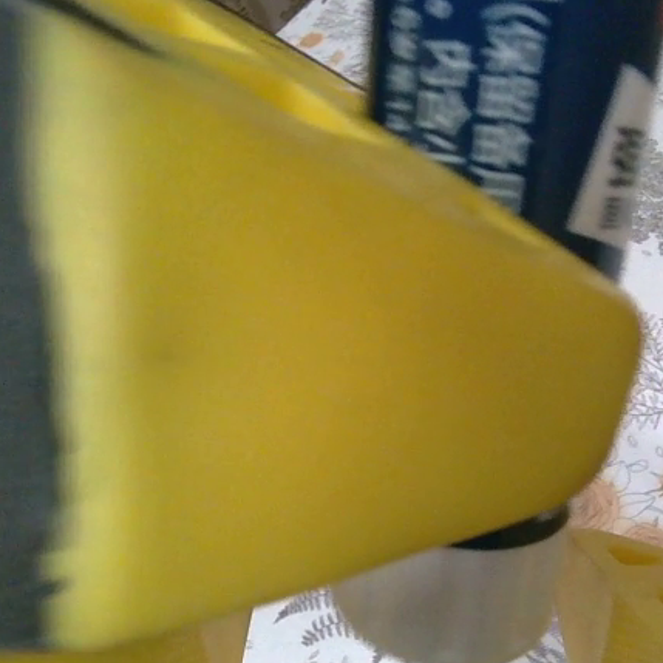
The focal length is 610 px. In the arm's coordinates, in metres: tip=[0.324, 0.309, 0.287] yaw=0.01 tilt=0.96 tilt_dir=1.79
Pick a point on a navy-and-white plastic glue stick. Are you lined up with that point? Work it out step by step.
Navy-and-white plastic glue stick: pixel (516, 67)
Spot straight below the gripper: (403, 560)
Gap right in the picture ≈ 0.028 m
Gap up in the picture ≈ 0.022 m
Picture right, in the arm's axes = (cos(yaw), sin(yaw)) = (cos(0.01), sin(0.01)) = (1.000, 0.010)
Picture up, in the arm's axes = (-sin(yaw), cos(yaw)) = (-0.010, 1.000)
Move = gap right × picture right + gap up × picture up = 0.028 × (1.000, 0.010) + 0.022 × (-0.010, 1.000) = (0.028, 0.022) m
Target = tip + move = (0.324, 0.309) + (0.028, 0.022) = (0.352, 0.331) m
Length of the move = √(0.028² + 0.022²) = 0.036 m
Lined up (within 0.02 m)? 0.036 ≥ 0.02, so no
